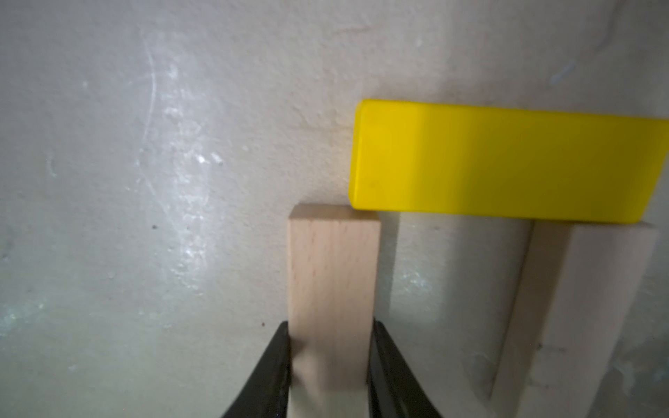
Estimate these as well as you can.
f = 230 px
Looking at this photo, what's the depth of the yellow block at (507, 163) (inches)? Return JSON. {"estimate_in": 2.8}
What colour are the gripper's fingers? Black
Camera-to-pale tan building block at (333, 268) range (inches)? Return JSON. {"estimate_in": 3.0}
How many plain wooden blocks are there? There are two plain wooden blocks.
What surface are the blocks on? A scuffed, shiny grey surface
